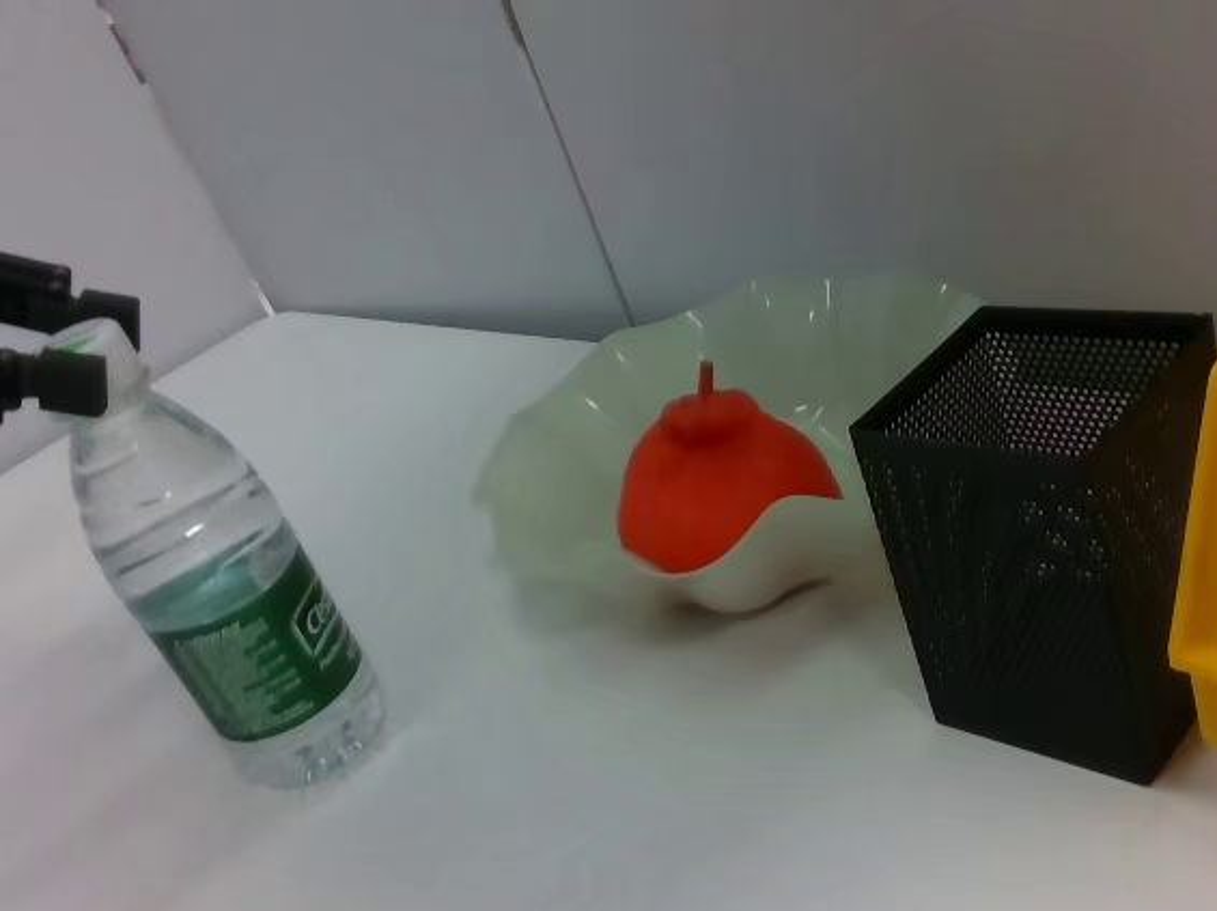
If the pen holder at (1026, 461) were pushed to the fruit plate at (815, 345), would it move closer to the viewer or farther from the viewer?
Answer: farther
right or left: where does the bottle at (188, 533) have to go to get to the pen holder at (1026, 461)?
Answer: right
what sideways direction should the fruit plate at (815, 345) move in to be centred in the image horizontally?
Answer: left
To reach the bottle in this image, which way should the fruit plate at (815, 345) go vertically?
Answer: down
